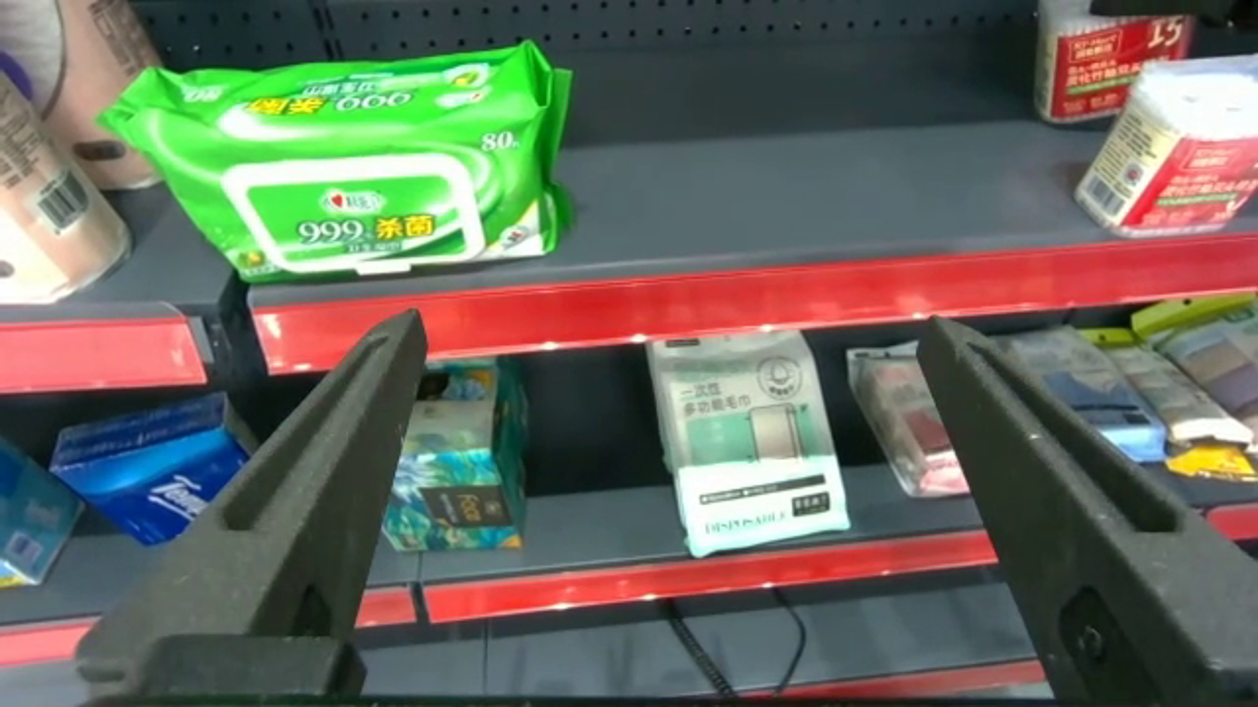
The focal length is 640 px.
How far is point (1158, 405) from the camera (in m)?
0.763
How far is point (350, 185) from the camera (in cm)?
31.2
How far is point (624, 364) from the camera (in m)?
0.803
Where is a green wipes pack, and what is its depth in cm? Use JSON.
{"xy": [343, 158], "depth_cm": 30.5}
